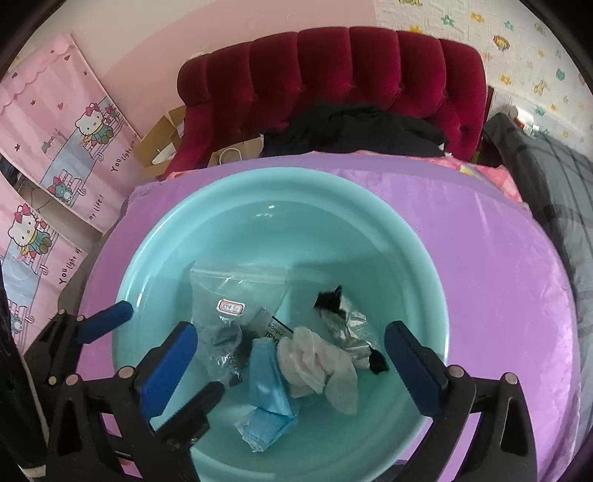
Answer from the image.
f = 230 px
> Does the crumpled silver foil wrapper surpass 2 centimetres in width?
Yes.
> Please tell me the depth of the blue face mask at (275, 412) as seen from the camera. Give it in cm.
~16.9 centimetres.
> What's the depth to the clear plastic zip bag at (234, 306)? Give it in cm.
~19.3 centimetres.
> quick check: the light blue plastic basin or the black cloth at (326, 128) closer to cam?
The light blue plastic basin.
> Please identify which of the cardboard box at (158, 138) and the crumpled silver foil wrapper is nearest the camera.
The crumpled silver foil wrapper.
